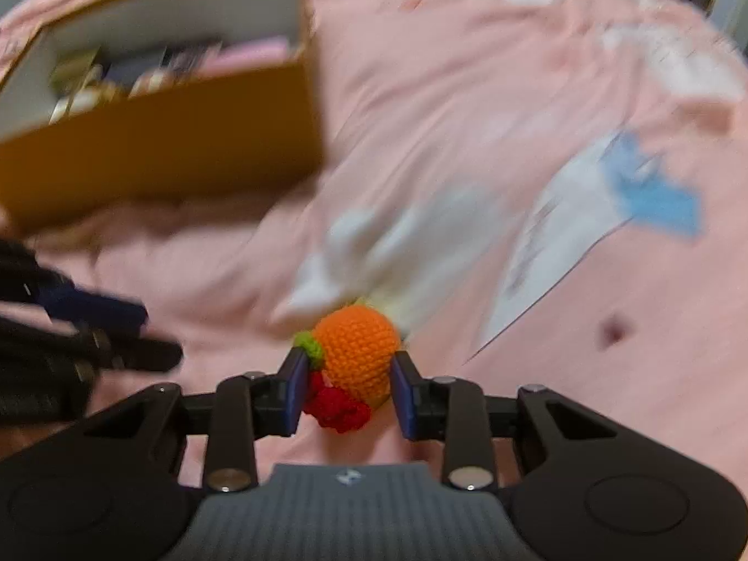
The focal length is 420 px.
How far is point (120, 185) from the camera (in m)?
0.27
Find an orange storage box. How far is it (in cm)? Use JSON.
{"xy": [239, 131], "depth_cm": 25.0}
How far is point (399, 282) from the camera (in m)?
0.23
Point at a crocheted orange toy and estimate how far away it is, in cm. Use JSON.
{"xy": [352, 345], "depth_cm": 14.8}
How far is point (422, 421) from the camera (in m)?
0.09
